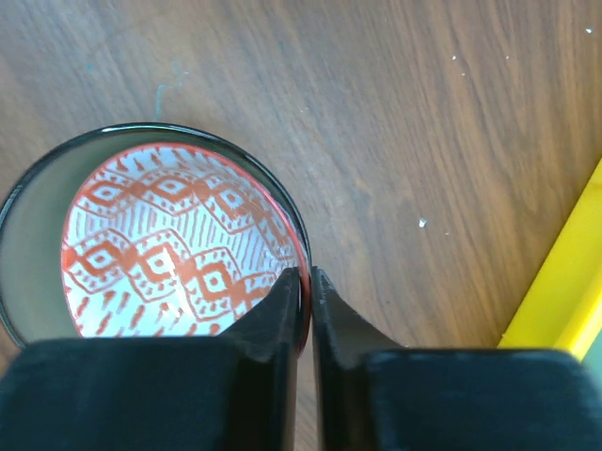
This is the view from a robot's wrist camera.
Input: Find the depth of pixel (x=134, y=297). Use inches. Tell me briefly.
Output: Looking through the camera, pixel (x=134, y=297) is about 7.0 inches away.
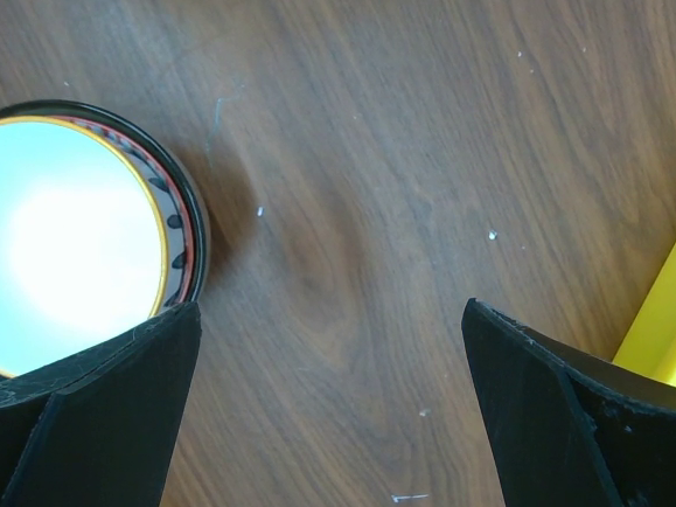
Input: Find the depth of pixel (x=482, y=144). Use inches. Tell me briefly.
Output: Looking through the camera, pixel (x=482, y=144) is about 10.7 inches away.
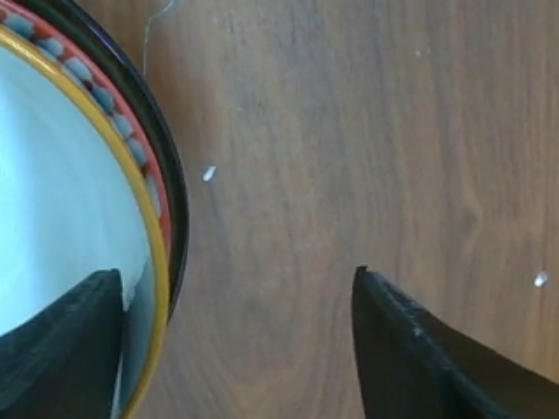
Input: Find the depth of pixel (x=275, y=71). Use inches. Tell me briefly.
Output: Looking through the camera, pixel (x=275, y=71) is about 8.4 inches away.
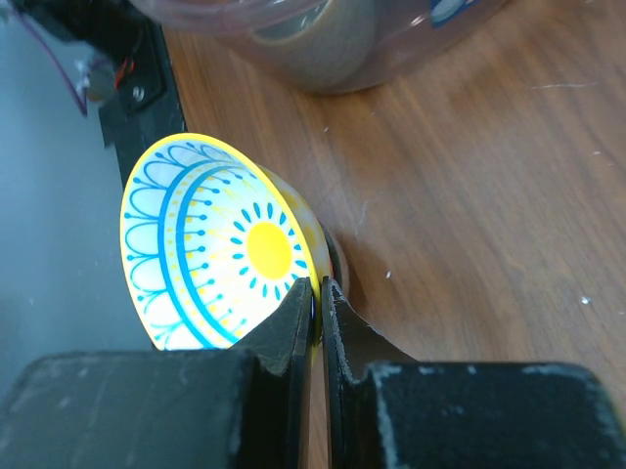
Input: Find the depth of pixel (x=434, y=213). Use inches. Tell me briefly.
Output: Looking through the camera, pixel (x=434, y=213) is about 12.4 inches away.
